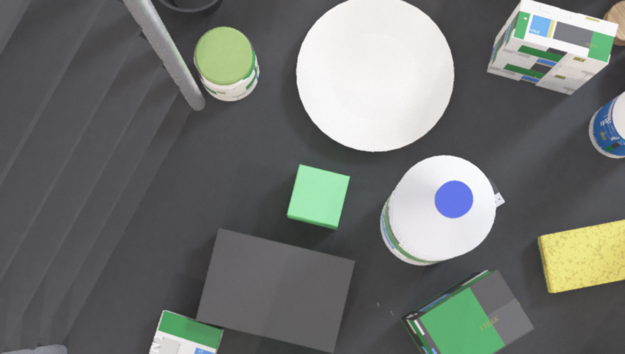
the box at pixel x=276, y=290 depth value ... 126 centimetres.
how much farther the plate at pixel x=375, y=74 is than the bottle at pixel x=438, y=211 ... 31 centimetres.
viewer distance to the point at x=202, y=181 ... 131 centimetres.
distance camera to the point at x=311, y=113 ... 130 centimetres.
the point at x=396, y=137 camera distance ... 130 centimetres.
camera range to the point at x=399, y=212 ... 107 centimetres.
